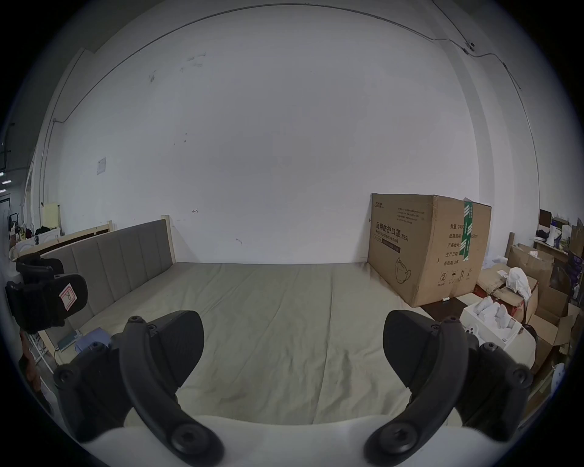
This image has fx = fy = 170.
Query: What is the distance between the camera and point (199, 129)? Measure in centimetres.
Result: 100.5 centimetres.
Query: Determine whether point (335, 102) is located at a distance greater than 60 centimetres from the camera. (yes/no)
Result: Yes.
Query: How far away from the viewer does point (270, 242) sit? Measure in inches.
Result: 46.4 inches.
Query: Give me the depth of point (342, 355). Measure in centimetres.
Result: 42.6 centimetres.
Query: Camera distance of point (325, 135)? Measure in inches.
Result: 40.2 inches.
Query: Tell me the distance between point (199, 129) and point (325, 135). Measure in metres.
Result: 0.911 metres.
